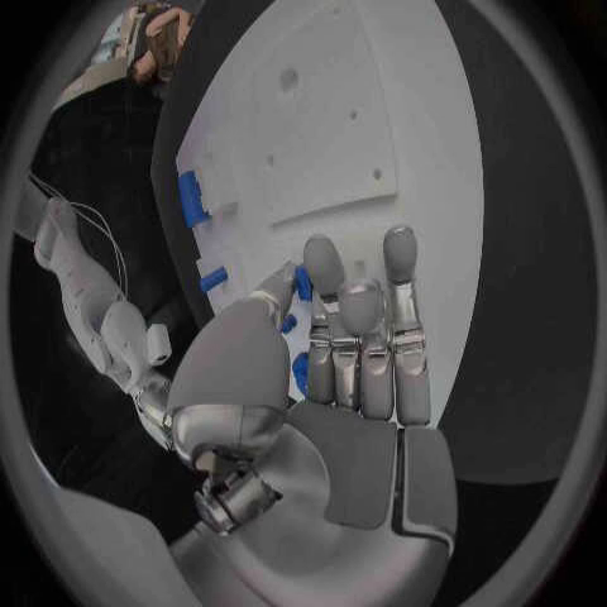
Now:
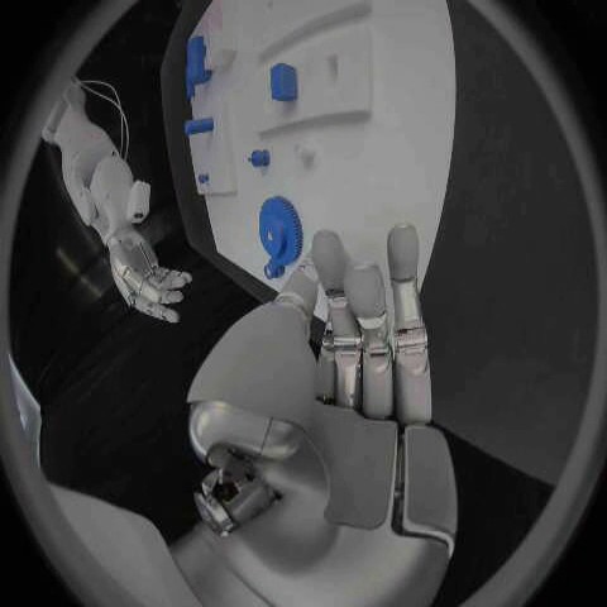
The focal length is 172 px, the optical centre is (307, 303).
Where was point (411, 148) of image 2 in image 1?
[434, 337]
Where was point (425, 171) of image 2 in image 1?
[445, 352]
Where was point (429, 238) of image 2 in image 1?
[446, 390]
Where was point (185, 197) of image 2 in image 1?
[196, 306]
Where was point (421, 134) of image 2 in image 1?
[444, 326]
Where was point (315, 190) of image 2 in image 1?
hidden
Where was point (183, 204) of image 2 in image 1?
[195, 310]
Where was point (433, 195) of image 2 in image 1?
[450, 366]
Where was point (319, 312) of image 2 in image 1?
hidden
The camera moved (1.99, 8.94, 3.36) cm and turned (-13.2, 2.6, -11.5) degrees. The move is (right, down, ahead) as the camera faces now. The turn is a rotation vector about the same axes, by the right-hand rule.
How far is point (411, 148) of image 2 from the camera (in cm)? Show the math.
In image 1: (434, 337)
Lens distortion: too large to triangulate
Depth ≈ 7.8 cm
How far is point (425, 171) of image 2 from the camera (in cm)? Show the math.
In image 1: (445, 352)
Lens distortion: too large to triangulate
Depth ≈ 7.9 cm
